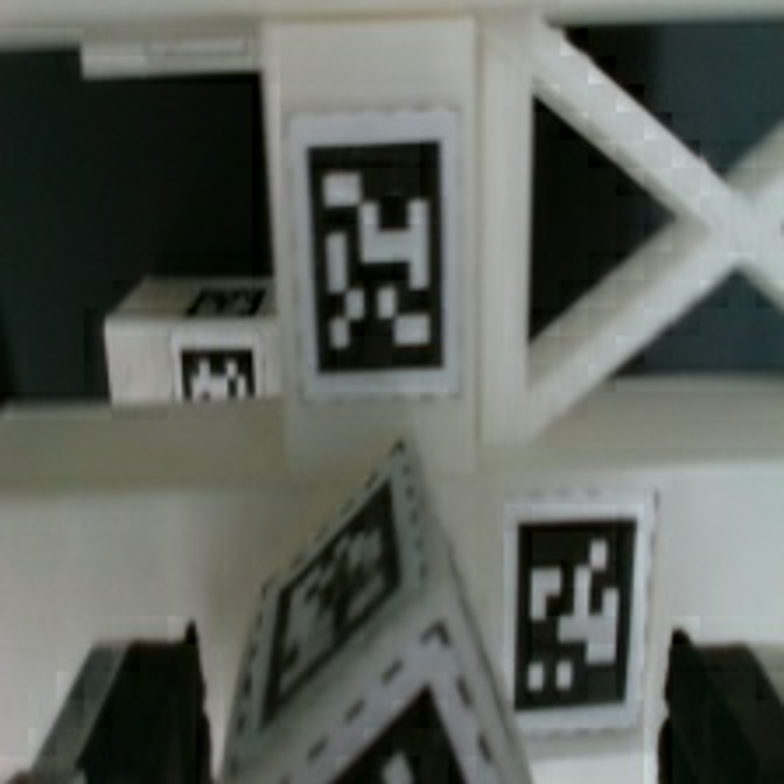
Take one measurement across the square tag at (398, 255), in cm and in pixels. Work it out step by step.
Real size ≈ 2.4 cm
Edge pixels: (299, 255), (456, 255)
Size in the image = 456 - 299 = 157 px
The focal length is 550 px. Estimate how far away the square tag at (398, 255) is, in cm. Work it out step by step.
Depth = focal length × real size / size in the image = 550 × 2.4 / 157 = 8.4 cm
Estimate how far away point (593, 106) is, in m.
0.089
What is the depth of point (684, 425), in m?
0.096
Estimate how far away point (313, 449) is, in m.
0.088
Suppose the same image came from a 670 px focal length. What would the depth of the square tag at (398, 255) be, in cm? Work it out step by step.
Depth = focal length × real size / size in the image = 670 × 2.4 / 157 = 10.2 cm
